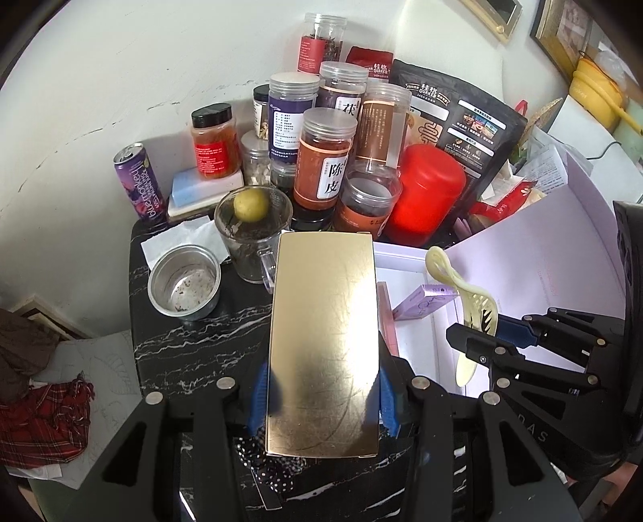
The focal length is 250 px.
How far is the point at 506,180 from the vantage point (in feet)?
1.13

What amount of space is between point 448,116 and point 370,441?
0.42 meters

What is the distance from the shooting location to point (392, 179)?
0.962ft

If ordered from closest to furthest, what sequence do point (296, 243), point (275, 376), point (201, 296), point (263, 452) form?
point (275, 376)
point (296, 243)
point (263, 452)
point (201, 296)

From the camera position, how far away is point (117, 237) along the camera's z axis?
375 mm

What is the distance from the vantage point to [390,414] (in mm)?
73

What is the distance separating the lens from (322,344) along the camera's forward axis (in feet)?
0.31

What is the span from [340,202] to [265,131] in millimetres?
161

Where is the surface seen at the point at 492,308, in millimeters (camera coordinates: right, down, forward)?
(109, 24, 127)

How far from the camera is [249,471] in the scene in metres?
0.20

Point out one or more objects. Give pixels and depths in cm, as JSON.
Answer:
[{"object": "red canister", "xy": [430, 196], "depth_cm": 30.2}, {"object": "long gold box", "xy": [323, 341], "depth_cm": 9.6}, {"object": "black marble table", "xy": [193, 345], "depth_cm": 27.5}, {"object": "purple can", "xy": [138, 182], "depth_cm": 27.9}, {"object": "metal bowl", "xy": [185, 281], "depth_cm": 31.2}, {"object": "black pouch", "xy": [462, 116], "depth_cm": 28.5}]

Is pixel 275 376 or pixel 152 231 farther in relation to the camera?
pixel 152 231

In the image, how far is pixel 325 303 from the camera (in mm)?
102

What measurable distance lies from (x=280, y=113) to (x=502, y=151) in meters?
0.34

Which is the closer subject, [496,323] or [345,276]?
[345,276]

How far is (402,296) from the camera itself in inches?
13.65

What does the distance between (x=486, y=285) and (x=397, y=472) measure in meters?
0.26

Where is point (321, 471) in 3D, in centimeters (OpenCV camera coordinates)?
(0.1, 23.1, 21.7)
